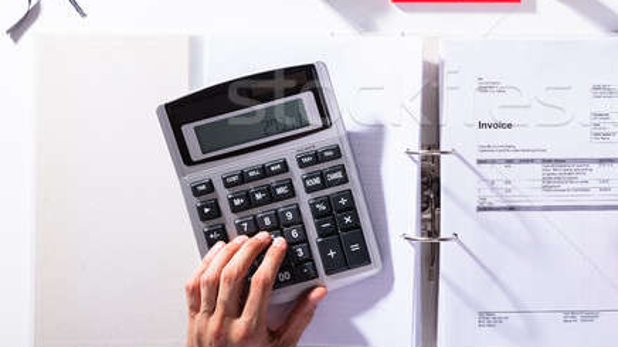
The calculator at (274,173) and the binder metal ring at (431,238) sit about 0.160 meters from each other.
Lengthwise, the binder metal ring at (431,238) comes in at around 0.053 meters.
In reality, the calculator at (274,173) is 0.171 meters wide.
